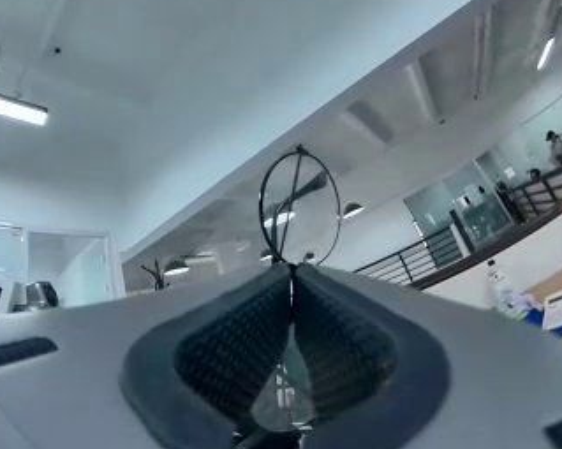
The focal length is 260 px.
- Find the distance between the spot at pixel [462, 60] and the camera. Answer in metres. Number only.
= 3.39
- The spot at pixel [360, 379] and the spot at pixel [490, 115]: which one is nearer to the camera?
= spot at pixel [360, 379]
- What's the depth to the spot at pixel [147, 229] in metres? Number only.
= 2.73
- Which is closer: the spot at pixel [372, 213], the spot at pixel [168, 27]?
= spot at pixel [168, 27]
- How far into the scene is the spot at pixel [488, 138], counting from the camera in metres? Number only.
= 4.59
